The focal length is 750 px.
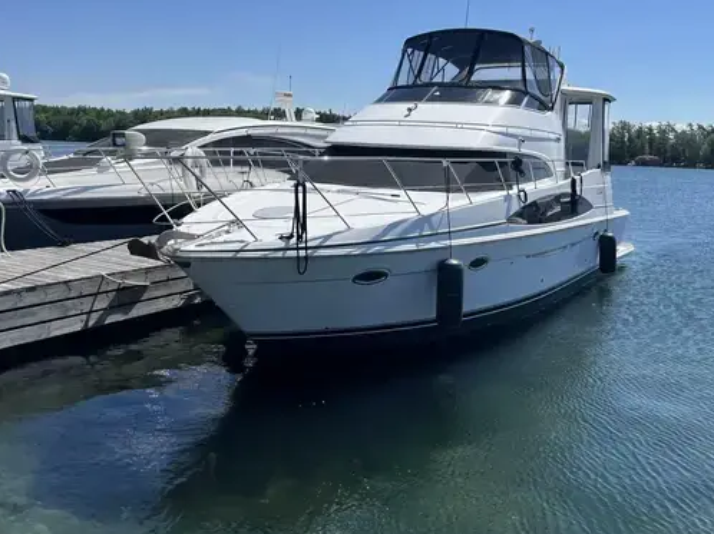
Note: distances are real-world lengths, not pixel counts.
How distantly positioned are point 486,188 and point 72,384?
5.75 metres

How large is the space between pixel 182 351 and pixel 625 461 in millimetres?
5782

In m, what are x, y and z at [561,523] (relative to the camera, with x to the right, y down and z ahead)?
(1.61, 2.02, 5.87)

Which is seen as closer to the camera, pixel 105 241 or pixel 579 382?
pixel 579 382

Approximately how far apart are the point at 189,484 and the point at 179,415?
1.52 metres

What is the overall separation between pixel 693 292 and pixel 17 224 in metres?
13.0

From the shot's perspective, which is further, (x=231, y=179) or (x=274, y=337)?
(x=231, y=179)

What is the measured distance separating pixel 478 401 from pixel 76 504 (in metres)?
4.30

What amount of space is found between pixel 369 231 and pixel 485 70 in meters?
5.44

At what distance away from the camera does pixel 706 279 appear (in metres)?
15.9

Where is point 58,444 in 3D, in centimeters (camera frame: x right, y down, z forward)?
(-276, 164, 712)

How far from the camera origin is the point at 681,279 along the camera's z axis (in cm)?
1591

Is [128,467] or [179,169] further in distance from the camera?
[179,169]

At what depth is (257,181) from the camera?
15.8m

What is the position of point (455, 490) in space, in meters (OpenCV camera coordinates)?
(0.84, 1.90, 6.38)

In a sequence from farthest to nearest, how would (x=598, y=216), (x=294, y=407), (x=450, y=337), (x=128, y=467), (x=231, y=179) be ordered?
(x=231, y=179) > (x=598, y=216) > (x=450, y=337) > (x=294, y=407) > (x=128, y=467)

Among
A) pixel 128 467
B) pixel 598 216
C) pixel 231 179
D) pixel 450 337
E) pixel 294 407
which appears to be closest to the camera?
pixel 128 467

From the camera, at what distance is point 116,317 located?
1000 centimetres

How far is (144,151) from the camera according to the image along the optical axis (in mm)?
11707

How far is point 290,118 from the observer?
2166 cm

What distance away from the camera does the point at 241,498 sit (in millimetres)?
6234

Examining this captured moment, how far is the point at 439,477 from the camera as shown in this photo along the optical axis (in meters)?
6.62

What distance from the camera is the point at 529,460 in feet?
22.9
